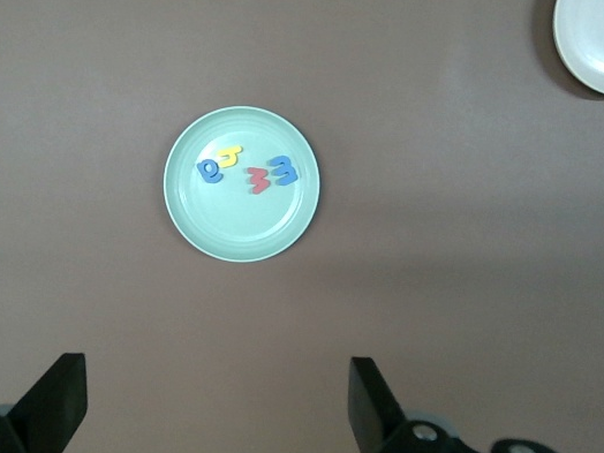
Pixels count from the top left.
Query: Is the green plate at [238, 235] on the gripper's line, within 2.3cm? True or false?
Result: true
Query: How far past the fingertips, in the pointing direction, is the green plate at [238, 235]?
Result: Approximately 43.0cm.
